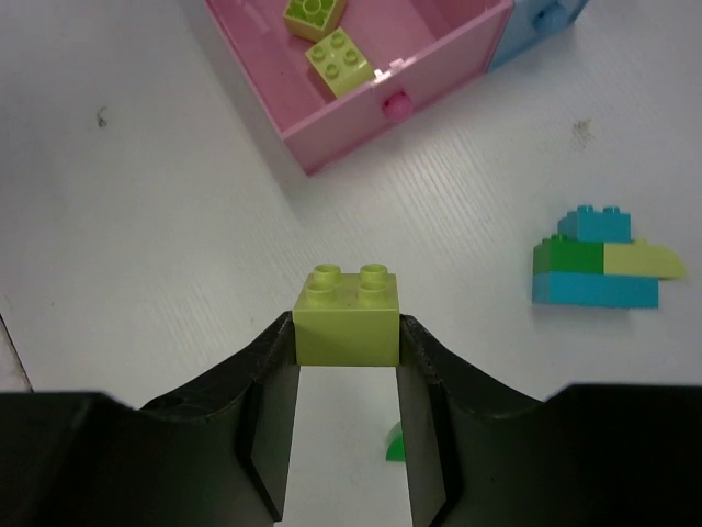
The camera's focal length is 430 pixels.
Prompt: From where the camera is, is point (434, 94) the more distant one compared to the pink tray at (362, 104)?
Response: Yes.

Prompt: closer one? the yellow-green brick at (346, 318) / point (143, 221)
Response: The yellow-green brick at (346, 318).

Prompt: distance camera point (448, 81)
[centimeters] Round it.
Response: 29cm.

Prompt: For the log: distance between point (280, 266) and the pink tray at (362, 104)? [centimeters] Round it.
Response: 12cm.

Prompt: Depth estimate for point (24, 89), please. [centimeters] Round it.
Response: 34cm.

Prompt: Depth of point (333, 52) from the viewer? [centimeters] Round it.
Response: 29cm.

